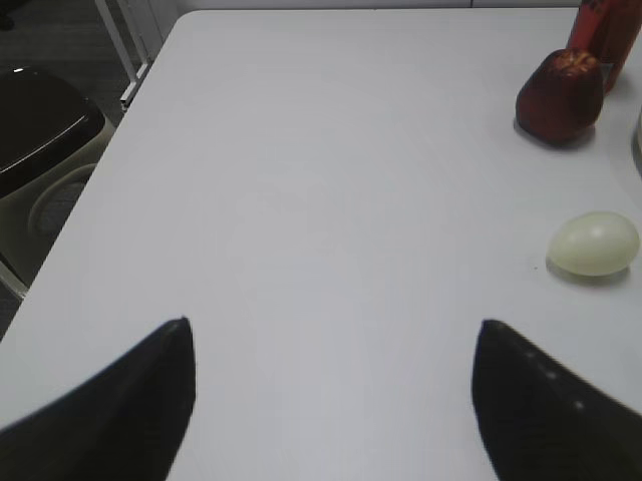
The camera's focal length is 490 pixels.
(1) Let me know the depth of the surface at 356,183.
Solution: approx. 45.6 cm
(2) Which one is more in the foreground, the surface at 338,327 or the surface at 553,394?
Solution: the surface at 553,394
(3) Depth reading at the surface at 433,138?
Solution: approx. 49.0 cm
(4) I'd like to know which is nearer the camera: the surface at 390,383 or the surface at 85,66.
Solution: the surface at 390,383
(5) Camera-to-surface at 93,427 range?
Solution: approx. 7.4 cm
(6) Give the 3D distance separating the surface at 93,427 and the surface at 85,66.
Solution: approx. 212.8 cm
